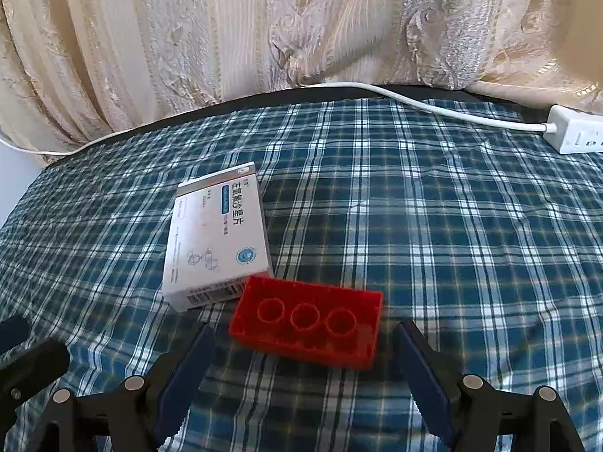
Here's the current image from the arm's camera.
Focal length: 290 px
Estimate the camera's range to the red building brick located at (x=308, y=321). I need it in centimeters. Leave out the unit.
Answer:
12.0
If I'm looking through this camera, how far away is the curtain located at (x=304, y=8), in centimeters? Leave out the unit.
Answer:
22.6
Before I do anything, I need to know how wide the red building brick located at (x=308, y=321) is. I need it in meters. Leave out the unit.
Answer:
0.034
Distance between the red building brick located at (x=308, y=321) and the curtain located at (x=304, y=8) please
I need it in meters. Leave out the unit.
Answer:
0.311
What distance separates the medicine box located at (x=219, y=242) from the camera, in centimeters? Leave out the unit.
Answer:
15.6
